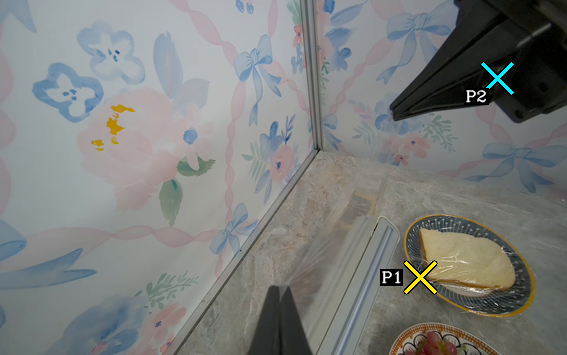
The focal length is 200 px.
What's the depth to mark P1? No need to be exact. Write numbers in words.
forty centimetres
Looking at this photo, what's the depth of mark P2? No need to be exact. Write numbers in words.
fifteen centimetres
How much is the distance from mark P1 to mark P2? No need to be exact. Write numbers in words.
thirty-eight centimetres
